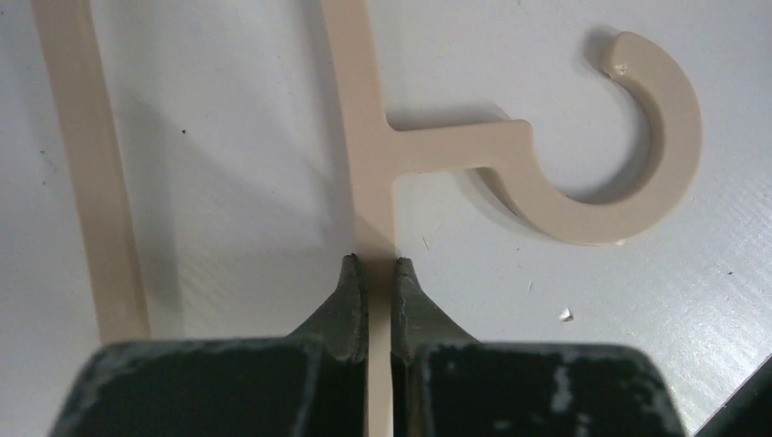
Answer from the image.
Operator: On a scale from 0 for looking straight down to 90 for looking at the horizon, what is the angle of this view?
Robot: 4°
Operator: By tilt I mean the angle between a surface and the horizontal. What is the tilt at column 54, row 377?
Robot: 0°
